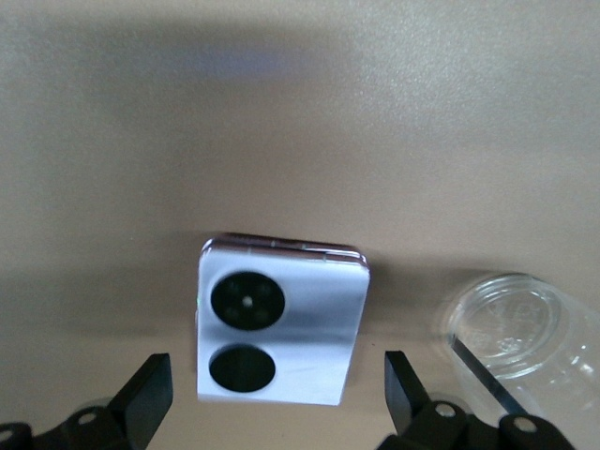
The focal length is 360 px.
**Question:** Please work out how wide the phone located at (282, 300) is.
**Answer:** 72mm.

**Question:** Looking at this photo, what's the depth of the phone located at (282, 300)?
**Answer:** 158mm.

